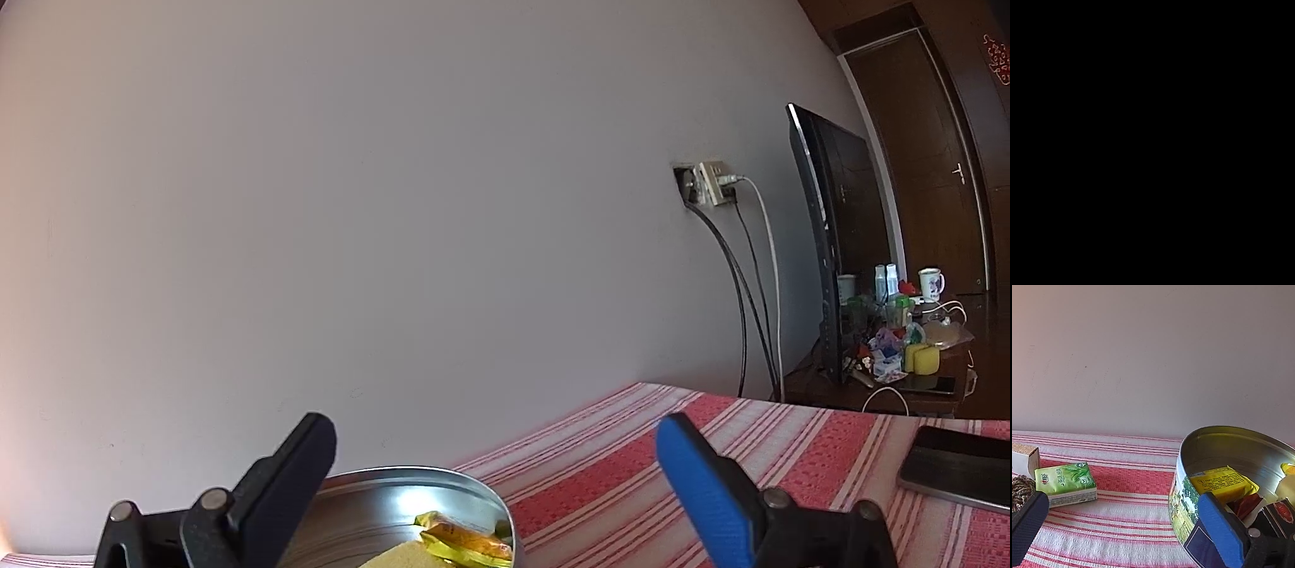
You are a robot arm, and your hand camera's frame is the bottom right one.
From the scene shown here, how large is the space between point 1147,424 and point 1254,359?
0.283 m

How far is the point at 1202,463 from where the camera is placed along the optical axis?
299mm

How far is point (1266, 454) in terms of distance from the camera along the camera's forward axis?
0.302 meters

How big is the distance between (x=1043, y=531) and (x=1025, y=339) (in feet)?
1.159

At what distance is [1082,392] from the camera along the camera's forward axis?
1.091 ft

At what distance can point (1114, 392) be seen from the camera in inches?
13.39

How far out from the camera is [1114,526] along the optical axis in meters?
0.170

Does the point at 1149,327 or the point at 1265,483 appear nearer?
the point at 1265,483

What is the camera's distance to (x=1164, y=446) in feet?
1.155

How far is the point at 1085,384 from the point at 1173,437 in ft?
0.695

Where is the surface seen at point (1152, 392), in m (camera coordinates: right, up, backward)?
(-0.001, 0.067, -0.349)

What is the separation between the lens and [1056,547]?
12.9cm

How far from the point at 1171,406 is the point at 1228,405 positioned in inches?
5.18

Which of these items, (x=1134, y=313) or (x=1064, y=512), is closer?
(x=1064, y=512)

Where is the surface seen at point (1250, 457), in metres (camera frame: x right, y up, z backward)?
(0.191, -0.056, -0.315)

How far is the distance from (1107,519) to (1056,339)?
0.323 metres

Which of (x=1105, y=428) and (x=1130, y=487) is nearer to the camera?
(x=1130, y=487)

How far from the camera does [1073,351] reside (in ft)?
0.981

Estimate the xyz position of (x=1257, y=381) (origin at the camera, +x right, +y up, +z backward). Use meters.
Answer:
(0.244, 0.106, -0.360)

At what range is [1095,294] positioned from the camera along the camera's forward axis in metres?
0.259

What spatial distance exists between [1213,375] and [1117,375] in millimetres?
191
